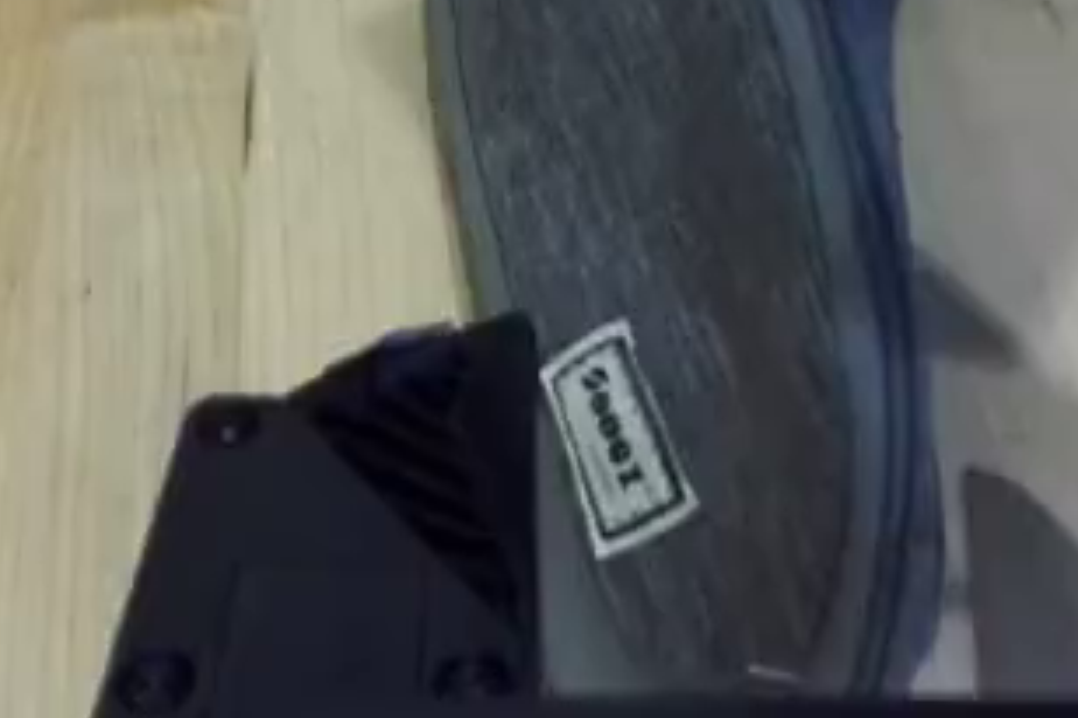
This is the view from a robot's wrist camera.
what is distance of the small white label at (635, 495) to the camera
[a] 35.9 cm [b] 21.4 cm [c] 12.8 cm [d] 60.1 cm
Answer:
b
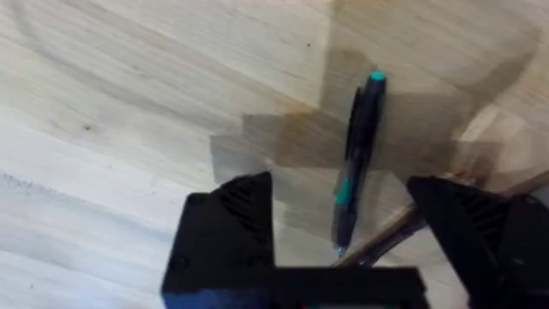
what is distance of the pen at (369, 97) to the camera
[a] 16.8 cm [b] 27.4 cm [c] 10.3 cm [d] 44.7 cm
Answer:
a
